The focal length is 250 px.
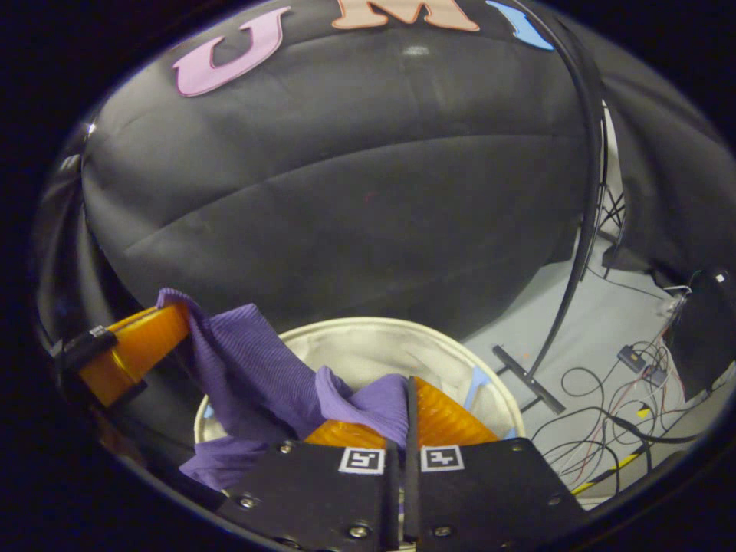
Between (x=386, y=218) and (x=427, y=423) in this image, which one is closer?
(x=427, y=423)

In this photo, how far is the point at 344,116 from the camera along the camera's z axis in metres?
0.353

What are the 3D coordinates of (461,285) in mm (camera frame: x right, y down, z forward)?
(256, 29, 638)

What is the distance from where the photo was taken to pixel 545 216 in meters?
0.553

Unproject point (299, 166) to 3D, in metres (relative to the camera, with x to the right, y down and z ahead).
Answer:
(-0.131, -0.225, 0.397)

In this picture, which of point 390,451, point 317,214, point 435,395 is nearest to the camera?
point 390,451

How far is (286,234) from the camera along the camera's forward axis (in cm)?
46.6

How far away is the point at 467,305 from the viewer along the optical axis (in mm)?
696

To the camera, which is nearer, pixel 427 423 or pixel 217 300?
pixel 427 423

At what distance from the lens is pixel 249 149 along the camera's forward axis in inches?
14.14

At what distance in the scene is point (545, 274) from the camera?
0.842 meters

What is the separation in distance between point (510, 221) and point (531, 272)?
280 millimetres

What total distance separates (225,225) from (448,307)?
620 millimetres

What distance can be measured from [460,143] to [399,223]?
23.3 centimetres

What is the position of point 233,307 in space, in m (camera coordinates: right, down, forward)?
(-0.332, 0.082, 0.532)

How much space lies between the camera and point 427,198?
471 mm

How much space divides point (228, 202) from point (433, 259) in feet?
1.567

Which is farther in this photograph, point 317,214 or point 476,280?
point 476,280

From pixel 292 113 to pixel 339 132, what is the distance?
10.1 cm

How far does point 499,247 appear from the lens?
23.02 inches

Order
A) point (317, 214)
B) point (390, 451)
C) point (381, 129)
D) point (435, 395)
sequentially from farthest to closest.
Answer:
point (317, 214)
point (381, 129)
point (435, 395)
point (390, 451)

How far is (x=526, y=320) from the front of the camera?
2.461 ft

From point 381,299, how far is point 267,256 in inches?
11.57
